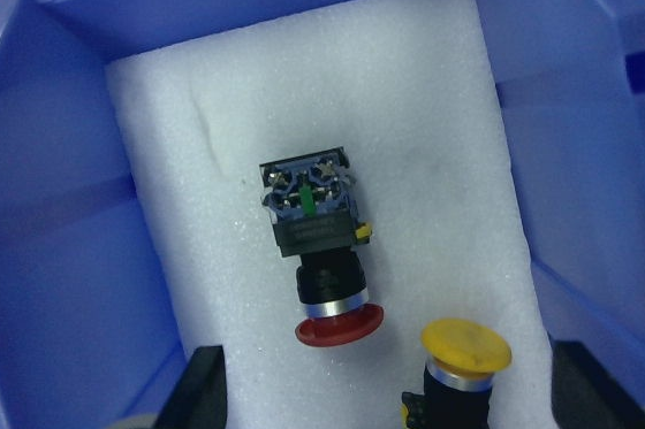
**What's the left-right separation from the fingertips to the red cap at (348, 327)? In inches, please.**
0.4 in left to line up with the red cap at (348, 327).

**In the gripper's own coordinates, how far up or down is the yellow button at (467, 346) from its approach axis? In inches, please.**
In the tool frame, the vertical correction needed to align with the yellow button at (467, 346) is 1.0 in down.

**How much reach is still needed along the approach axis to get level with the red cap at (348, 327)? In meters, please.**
Roughly 0.056 m.

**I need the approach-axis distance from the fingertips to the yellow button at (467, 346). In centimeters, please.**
Roughly 6.1 cm.

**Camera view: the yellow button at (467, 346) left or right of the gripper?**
From what I can see, right.

